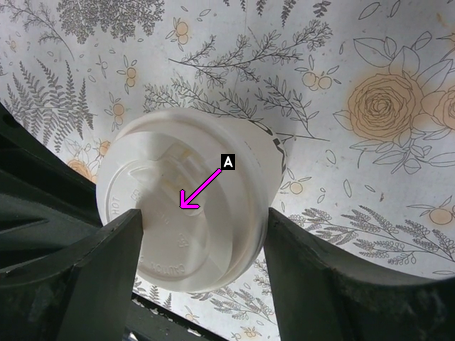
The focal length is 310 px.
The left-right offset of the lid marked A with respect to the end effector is 0.8 cm left.
